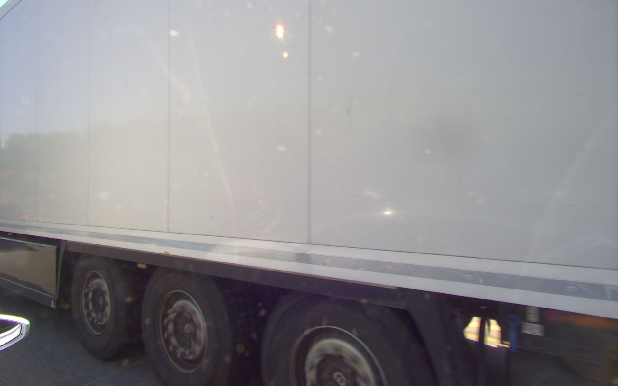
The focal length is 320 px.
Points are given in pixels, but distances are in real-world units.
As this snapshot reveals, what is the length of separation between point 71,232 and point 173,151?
1.72 m

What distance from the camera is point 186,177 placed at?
7.20ft

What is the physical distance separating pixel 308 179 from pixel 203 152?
0.95 metres

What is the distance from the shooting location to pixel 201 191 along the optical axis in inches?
83.4

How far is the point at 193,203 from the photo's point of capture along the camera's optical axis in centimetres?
216

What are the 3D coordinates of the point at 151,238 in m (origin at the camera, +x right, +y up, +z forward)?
(-1.20, -0.29, 2.41)

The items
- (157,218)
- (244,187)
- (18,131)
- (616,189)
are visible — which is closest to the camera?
(616,189)

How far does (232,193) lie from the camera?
6.53 feet

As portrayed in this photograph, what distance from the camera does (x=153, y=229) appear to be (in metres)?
2.37

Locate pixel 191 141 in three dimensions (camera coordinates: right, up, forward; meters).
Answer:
(-0.81, 0.38, 2.17)

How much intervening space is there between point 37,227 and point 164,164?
242 cm

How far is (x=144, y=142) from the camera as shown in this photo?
2435mm

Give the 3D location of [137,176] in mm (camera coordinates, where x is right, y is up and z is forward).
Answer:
(-1347, 169, 2482)

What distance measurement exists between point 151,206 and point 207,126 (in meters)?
0.80

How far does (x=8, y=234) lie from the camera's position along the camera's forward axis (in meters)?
4.80

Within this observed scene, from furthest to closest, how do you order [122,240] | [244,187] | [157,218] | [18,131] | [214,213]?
[18,131] → [122,240] → [157,218] → [214,213] → [244,187]

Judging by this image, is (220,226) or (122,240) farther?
(122,240)

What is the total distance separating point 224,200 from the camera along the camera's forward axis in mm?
2017

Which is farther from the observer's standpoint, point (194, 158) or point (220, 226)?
point (194, 158)

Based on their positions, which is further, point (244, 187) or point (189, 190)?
point (189, 190)

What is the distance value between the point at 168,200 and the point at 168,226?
183 millimetres

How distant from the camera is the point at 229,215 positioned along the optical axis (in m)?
1.96

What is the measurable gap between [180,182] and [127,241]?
0.68 meters
